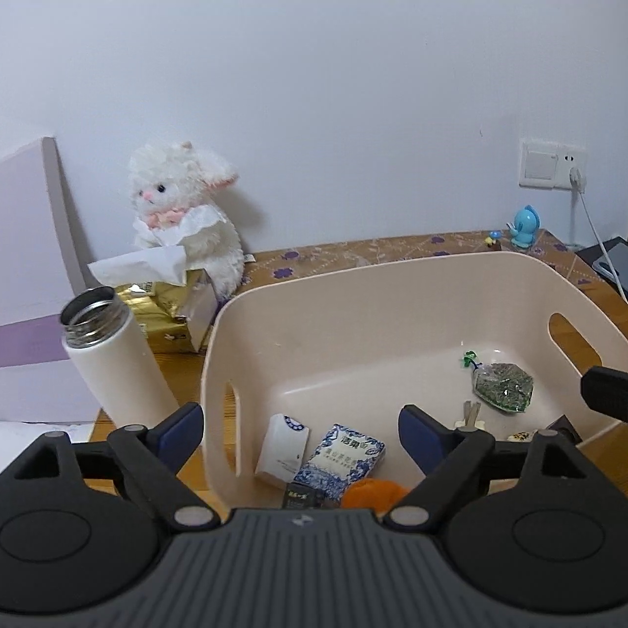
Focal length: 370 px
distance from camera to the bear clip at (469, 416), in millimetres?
305 millimetres

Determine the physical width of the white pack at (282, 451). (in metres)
0.03 metres

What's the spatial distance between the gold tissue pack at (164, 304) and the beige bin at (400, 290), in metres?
0.27 metres

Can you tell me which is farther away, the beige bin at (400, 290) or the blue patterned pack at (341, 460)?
the beige bin

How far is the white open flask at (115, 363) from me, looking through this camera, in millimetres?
251 millimetres

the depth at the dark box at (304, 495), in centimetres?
23 centimetres

